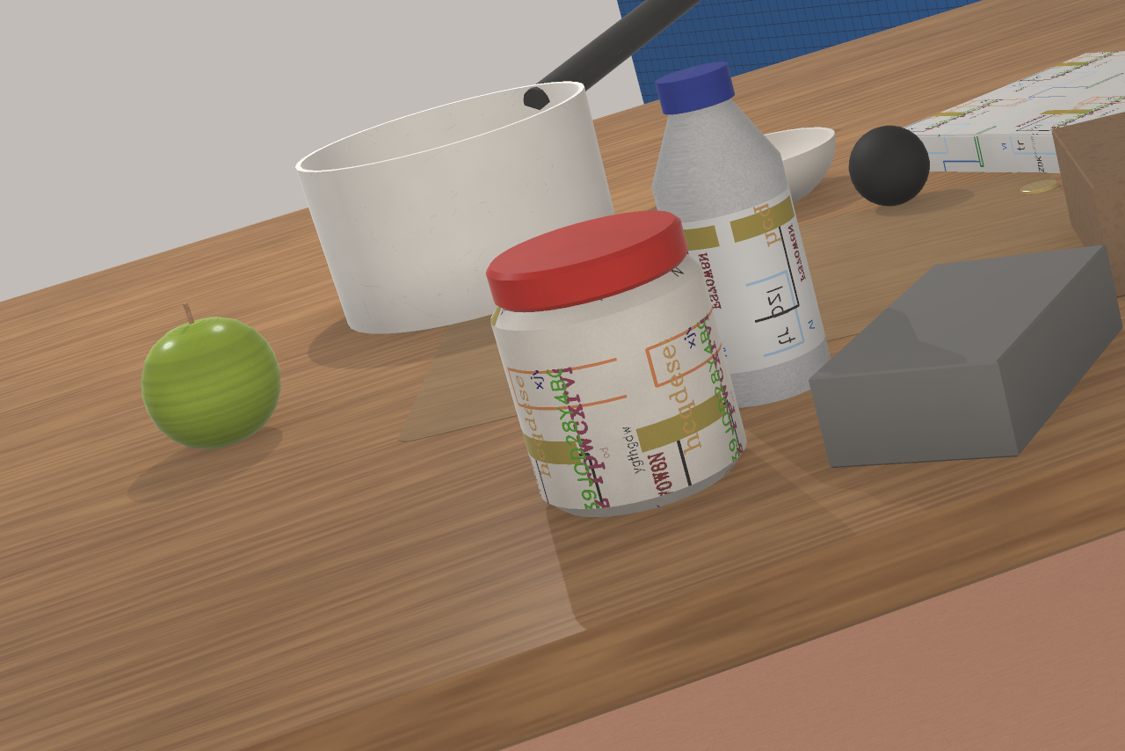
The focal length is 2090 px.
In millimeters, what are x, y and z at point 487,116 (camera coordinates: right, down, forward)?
(-45, -156, 1264)

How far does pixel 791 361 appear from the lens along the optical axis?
2.784ft

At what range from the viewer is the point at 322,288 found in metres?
1.330

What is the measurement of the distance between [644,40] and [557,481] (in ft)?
1.916

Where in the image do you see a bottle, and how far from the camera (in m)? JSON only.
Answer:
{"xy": [740, 235], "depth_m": 0.833}

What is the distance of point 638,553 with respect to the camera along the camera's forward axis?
72.8cm

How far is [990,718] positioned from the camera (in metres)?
2.118

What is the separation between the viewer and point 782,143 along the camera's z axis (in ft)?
4.066

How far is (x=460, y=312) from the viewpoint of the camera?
3.714ft

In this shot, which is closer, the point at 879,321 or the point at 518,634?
the point at 518,634

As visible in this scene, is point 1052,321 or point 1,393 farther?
point 1,393

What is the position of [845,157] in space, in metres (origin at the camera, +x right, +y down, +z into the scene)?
(0.173, -0.133, 1.279)

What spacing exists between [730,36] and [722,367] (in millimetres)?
5301

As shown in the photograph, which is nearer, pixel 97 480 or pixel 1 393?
pixel 97 480

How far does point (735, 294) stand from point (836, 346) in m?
0.083

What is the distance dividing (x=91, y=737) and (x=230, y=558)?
154 mm

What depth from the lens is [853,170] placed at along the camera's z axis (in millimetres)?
1110

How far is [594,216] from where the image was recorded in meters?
1.160

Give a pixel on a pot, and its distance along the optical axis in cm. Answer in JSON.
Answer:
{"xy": [467, 192], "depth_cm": 111.3}
